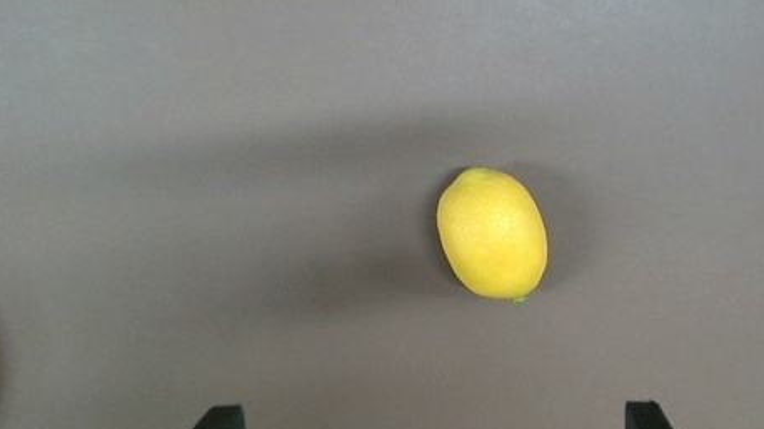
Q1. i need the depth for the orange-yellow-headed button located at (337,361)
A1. Not in frame.

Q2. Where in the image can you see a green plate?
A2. Not in the image.

